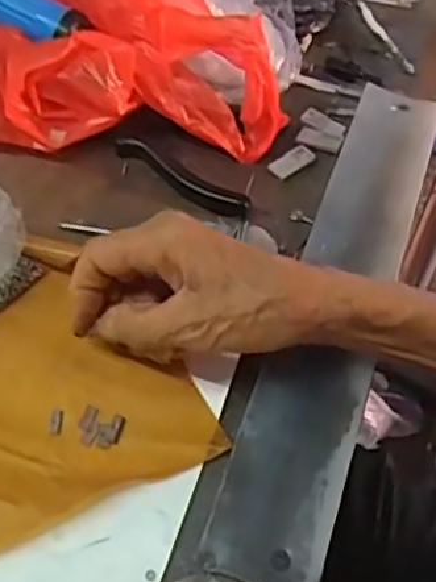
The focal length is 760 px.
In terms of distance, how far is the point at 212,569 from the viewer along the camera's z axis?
0.32 meters

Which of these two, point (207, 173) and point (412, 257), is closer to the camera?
point (207, 173)

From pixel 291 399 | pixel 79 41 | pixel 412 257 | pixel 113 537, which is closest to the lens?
pixel 113 537

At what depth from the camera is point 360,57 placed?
1.807 ft

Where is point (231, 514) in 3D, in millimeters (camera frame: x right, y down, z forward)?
(6, 95, 329)

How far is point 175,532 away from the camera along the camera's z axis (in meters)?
0.33

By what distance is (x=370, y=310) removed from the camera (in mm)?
334

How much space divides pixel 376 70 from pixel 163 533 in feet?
1.18

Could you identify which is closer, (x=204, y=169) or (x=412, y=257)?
(x=204, y=169)

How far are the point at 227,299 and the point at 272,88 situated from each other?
0.556ft

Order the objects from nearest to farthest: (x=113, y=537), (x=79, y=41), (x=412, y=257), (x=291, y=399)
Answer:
(x=113, y=537), (x=291, y=399), (x=79, y=41), (x=412, y=257)

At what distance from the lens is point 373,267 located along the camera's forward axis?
0.42m

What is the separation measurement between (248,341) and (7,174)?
0.22 metres

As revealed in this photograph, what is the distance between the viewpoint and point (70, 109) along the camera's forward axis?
463 millimetres

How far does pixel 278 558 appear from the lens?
0.32m

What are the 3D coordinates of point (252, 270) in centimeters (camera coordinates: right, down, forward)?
(1.5, -0.9, 32.6)

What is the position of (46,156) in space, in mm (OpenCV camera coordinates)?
(-106, -84, 469)

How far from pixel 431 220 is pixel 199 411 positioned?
0.59 metres

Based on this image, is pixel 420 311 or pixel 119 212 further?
pixel 119 212

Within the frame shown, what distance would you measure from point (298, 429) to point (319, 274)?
0.07 meters

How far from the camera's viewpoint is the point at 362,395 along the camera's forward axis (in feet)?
1.20

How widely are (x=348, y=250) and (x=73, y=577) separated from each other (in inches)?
8.56

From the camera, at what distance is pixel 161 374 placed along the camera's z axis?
369 millimetres
